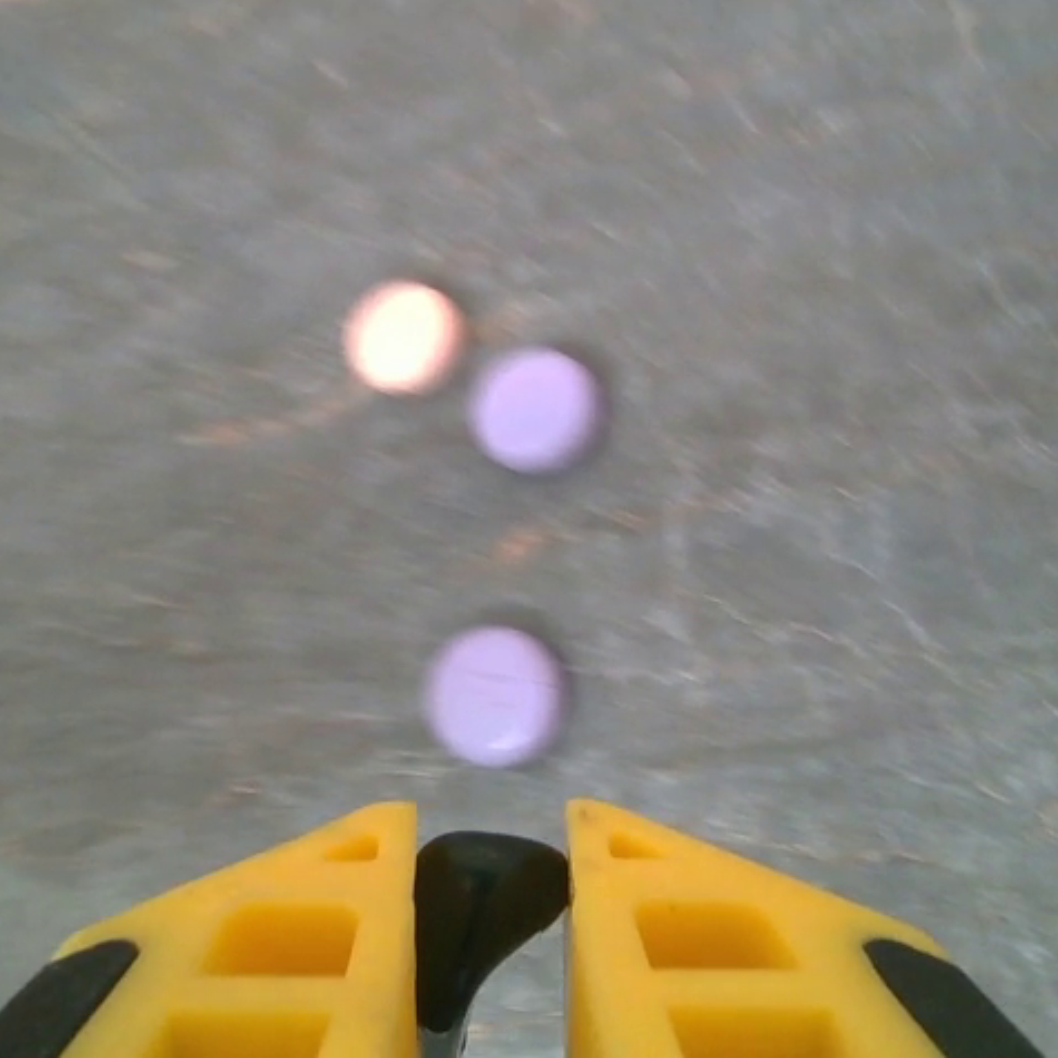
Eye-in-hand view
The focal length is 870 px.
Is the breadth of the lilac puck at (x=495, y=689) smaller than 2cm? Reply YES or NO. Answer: NO
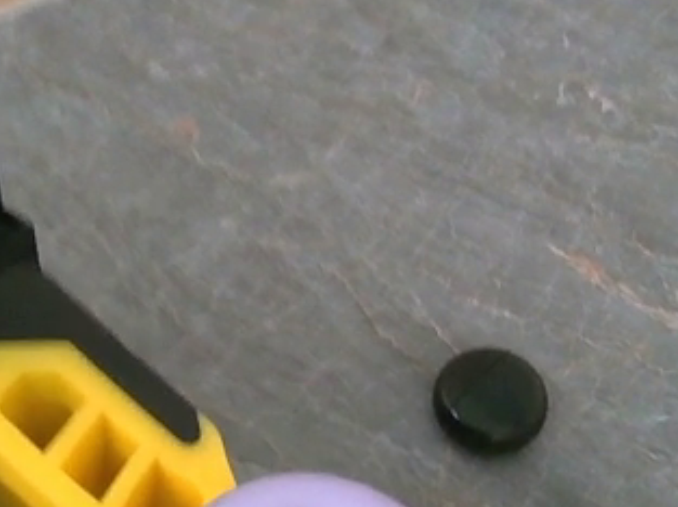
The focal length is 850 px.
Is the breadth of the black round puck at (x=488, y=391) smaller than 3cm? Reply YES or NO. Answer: NO
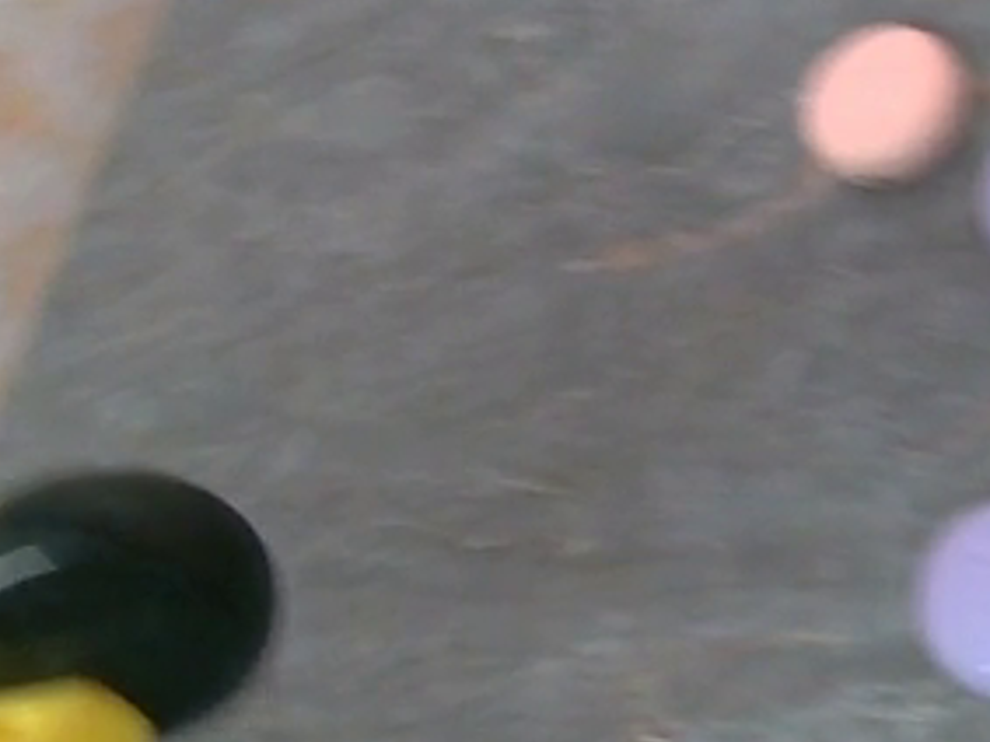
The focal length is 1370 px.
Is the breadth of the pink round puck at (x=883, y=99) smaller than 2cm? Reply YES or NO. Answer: NO
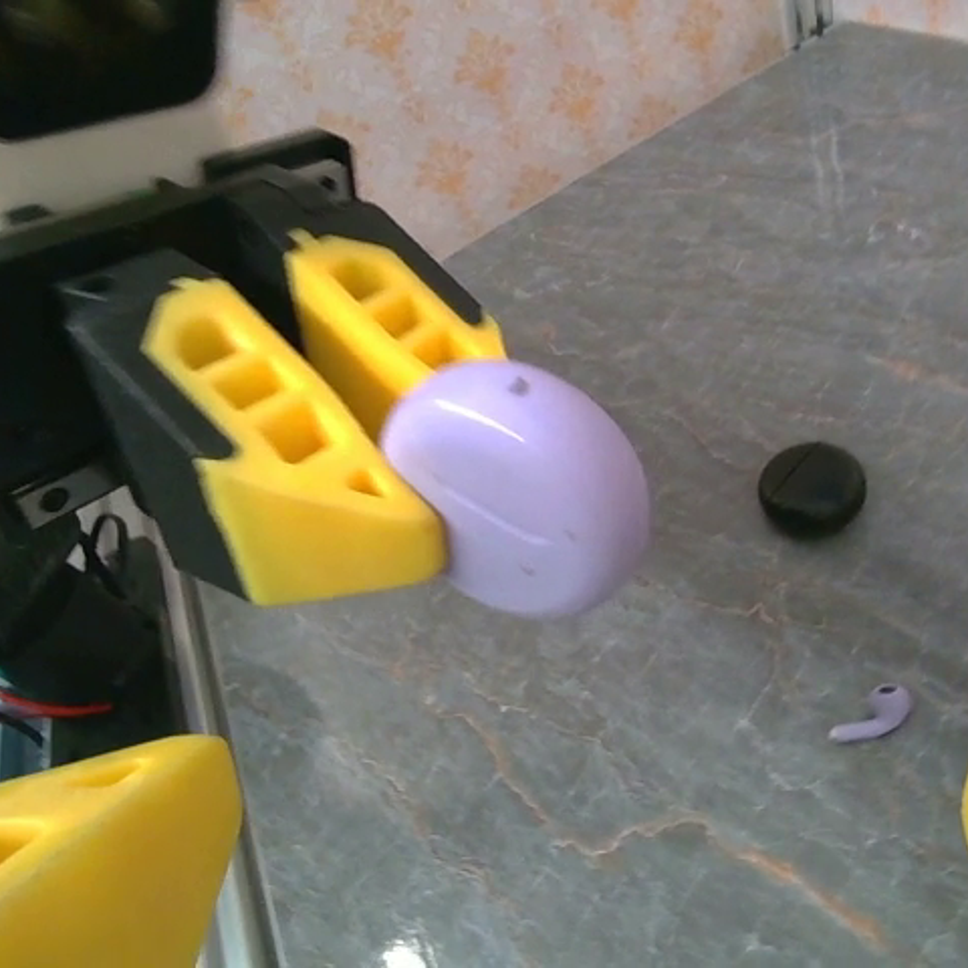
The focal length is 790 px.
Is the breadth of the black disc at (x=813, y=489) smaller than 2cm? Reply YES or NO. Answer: NO
